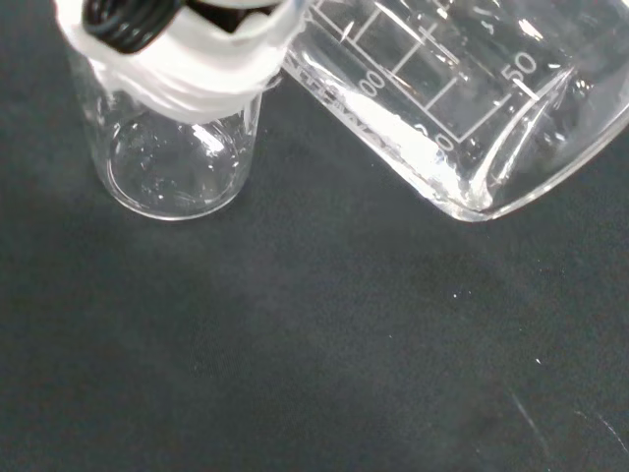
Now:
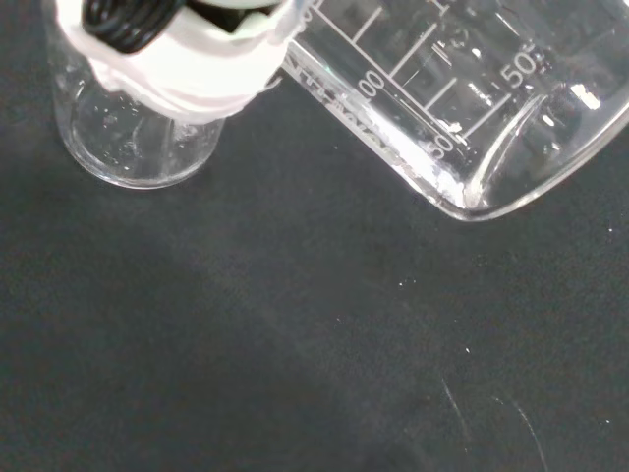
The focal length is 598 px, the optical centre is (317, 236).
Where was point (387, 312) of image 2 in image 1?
[443, 325]
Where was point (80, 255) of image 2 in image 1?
[121, 287]
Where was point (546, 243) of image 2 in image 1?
[612, 242]
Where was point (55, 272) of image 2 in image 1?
[97, 306]
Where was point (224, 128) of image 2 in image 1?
[255, 151]
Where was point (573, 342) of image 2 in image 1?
out of view
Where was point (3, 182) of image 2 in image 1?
[45, 223]
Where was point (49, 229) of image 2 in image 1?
[90, 264]
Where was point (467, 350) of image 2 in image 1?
[538, 361]
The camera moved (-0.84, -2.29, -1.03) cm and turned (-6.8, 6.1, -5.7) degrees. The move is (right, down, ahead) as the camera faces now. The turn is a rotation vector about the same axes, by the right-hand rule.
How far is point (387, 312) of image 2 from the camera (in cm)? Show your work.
Same point in image 1: (443, 325)
Lens distortion: small
Without the rotation = (443, 325) rotated by (6.8, -6.1, 5.7) degrees = (371, 261)
Disparity in y = 261 - 312 = -51 px
Pixels from centre = 261 - 236 = 25 px
Depth = (focal length * move down - pixels from centre * move ahead) / disparity = (598 * (-2.29) - 25 * (-1.03)) / (-51) = (-1369.42 - (-25.75)) / (-51) = -1343.67 / (-51) = 26.3 cm
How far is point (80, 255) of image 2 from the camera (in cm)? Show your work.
Same point in image 1: (121, 287)
Lens distortion: small
Without the rotation = (121, 287) rotated by (6.8, -6.1, 5.7) degrees = (47, 193)
Disparity in y = 193 - 255 = -62 px
Pixels from centre = 193 - 236 = -43 px
Depth = (focal length * move down - pixels from centre * move ahead) / disparity = (598 * (-2.29) - (-43) * (-1.03)) / (-62) = (-1369.42 - 44.29) / (-62) = -1413.71 / (-62) = 22.8 cm
